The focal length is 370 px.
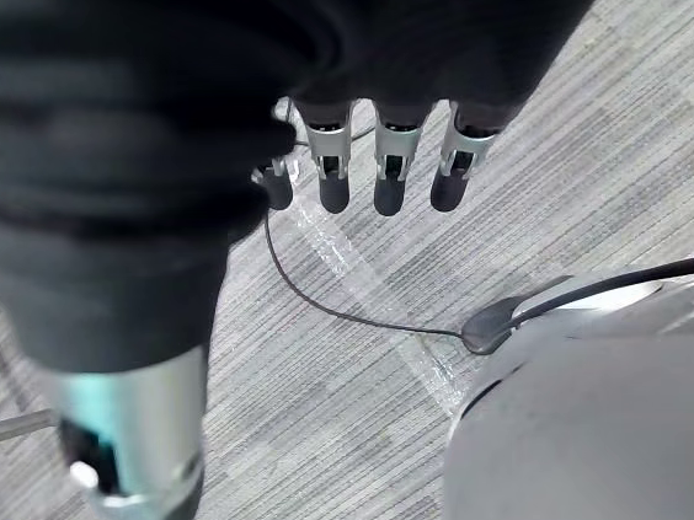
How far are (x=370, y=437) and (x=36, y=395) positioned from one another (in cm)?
75.3

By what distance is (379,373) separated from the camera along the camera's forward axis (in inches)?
24.49

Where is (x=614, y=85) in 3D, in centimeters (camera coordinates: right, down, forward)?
(39.6, -25.9, 57.6)

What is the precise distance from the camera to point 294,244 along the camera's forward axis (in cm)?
67.8

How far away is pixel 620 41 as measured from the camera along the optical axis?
579mm

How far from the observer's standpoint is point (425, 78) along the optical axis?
81 mm

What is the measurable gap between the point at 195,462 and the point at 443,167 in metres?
0.134

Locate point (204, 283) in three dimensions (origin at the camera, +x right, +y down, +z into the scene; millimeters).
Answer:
(-24, 4, 62)

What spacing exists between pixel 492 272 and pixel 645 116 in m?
0.309

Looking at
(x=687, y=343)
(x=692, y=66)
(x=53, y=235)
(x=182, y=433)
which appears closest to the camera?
(x=53, y=235)

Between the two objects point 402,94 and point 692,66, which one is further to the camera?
point 692,66

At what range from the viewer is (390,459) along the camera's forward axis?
0.606 metres

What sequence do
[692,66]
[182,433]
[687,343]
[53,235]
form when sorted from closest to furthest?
[53,235] < [182,433] < [687,343] < [692,66]

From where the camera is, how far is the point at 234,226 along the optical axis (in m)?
0.061

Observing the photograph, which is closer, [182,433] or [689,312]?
[182,433]

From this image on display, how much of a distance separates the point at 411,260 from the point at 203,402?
57.0 centimetres

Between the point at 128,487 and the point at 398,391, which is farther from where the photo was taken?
the point at 398,391

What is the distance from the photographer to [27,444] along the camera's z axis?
2.558ft

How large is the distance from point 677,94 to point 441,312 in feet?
1.514

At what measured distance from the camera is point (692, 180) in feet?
1.782

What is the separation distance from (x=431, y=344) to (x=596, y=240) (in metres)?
0.289

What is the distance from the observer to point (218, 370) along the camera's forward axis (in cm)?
68.9

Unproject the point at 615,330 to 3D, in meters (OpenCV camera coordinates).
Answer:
(0.141, 0.037, 0.199)
